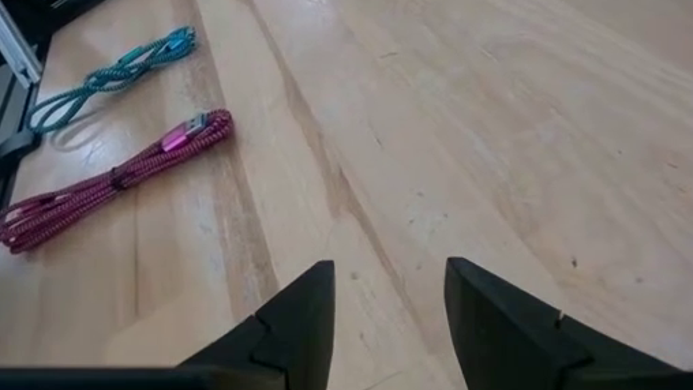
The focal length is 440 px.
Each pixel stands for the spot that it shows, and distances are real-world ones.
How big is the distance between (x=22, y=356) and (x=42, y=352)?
1.5cm

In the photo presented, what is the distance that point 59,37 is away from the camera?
510mm

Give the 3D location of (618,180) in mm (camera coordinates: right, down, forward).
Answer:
(99, -5, 159)

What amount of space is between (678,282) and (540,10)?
15.4 cm

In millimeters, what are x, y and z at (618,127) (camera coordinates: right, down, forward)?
(107, -26, 172)

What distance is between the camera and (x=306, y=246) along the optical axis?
197 millimetres

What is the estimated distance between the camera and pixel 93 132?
338mm

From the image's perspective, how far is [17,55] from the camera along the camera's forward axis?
17.83 inches

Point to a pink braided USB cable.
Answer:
(112,182)

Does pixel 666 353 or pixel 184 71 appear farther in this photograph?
pixel 184 71

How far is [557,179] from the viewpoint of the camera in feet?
0.56

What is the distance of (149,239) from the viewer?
9.47 inches

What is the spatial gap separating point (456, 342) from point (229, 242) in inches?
5.72

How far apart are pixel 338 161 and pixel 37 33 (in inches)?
19.36

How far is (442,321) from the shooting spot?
0.15m

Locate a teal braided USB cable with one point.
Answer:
[112, 78]

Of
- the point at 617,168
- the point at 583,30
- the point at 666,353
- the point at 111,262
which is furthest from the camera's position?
the point at 111,262

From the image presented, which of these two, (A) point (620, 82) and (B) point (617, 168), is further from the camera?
(A) point (620, 82)

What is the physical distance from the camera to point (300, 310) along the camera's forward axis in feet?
0.25
